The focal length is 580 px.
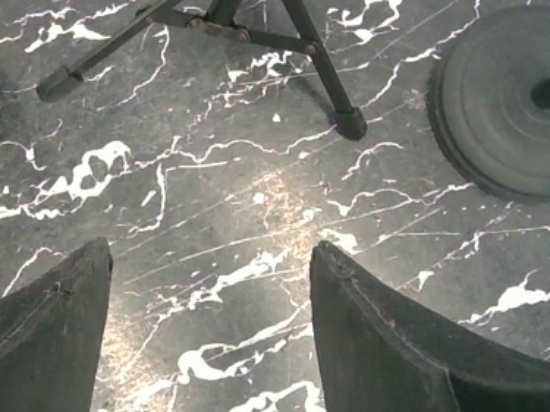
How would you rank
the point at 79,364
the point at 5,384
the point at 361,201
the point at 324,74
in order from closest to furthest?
the point at 5,384, the point at 79,364, the point at 324,74, the point at 361,201

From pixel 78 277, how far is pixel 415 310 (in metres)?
0.065

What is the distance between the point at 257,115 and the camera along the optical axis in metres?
0.343

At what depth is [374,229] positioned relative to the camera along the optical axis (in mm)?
339

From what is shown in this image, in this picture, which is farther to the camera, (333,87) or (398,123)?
(398,123)

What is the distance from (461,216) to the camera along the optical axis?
1.123ft

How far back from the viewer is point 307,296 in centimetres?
33.4

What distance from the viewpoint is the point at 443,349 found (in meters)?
0.084

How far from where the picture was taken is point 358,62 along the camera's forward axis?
349 mm

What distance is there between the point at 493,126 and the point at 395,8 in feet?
0.305

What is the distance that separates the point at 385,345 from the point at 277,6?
299 millimetres

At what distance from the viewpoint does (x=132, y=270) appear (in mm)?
331

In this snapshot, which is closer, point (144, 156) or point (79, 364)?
point (79, 364)

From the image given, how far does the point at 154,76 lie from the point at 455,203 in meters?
0.192

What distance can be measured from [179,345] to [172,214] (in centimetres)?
7.5

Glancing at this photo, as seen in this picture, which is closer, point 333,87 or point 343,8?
point 333,87

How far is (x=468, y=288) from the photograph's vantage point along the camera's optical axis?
0.338 metres

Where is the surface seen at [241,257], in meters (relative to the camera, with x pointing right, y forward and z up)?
(-0.020, 0.334, -0.029)

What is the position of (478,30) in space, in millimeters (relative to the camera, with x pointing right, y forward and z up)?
(116, 338, 101)

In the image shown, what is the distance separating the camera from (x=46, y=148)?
13.21 inches

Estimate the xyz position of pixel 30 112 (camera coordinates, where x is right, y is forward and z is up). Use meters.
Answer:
(-0.150, 0.337, 0.058)

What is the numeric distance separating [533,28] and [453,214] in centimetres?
11.5

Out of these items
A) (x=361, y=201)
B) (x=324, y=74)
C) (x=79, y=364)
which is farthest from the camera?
(x=361, y=201)
